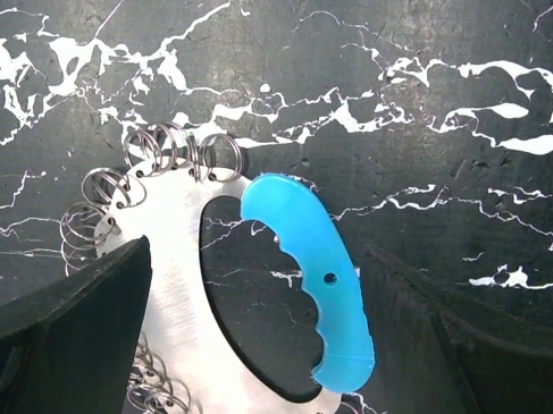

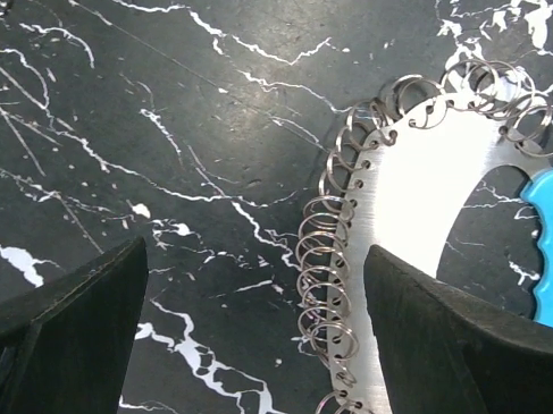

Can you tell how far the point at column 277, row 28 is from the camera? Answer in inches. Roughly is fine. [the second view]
Approximately 8 inches
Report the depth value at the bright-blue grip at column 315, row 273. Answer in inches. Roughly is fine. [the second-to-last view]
Approximately 9 inches
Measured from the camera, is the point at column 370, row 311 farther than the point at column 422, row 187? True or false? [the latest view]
False
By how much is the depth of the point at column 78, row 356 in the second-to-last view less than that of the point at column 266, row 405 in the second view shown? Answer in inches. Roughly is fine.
5 inches
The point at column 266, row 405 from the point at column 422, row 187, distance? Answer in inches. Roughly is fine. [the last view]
Approximately 5 inches
